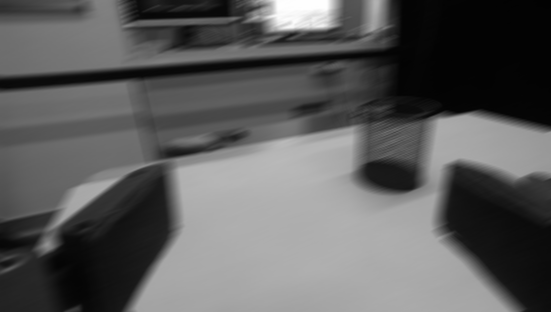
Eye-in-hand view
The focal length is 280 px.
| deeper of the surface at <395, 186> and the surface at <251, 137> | the surface at <251, 137> |
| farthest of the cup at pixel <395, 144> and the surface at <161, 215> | the cup at pixel <395, 144> |
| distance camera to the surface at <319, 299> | 215 millimetres |
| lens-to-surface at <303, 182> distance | 386 millimetres |
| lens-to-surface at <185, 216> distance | 323 millimetres |
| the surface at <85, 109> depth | 1235 millimetres |
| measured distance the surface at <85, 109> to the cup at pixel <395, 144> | 1351 millimetres |
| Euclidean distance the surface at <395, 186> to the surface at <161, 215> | 324 millimetres |
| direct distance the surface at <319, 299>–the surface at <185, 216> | 180 millimetres |
